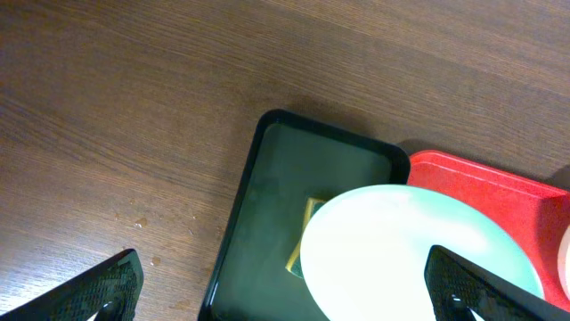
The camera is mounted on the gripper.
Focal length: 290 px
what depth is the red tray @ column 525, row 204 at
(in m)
About 0.388 metres
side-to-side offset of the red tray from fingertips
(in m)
Right by 0.326 metres
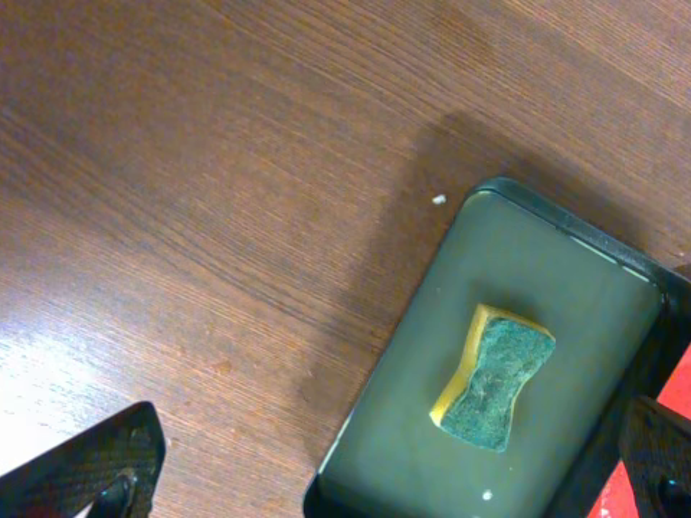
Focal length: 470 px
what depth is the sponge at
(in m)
About 0.323 metres
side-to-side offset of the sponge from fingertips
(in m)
Right by 0.077 metres
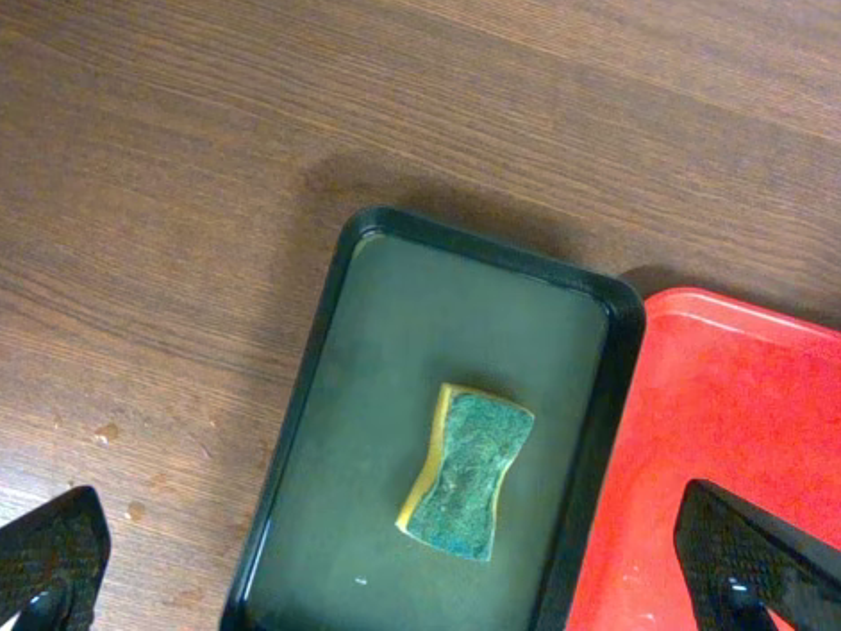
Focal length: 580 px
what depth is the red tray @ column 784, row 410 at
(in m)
About 0.383 metres
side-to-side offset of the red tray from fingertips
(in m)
Right by 0.259 metres
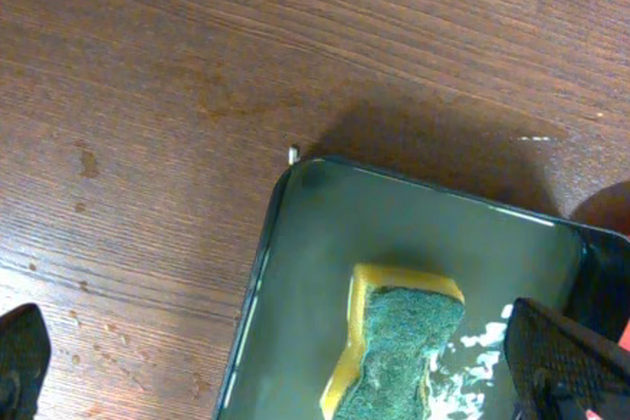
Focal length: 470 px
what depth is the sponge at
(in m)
About 0.240 metres
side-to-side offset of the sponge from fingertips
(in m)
Right by 0.065 metres
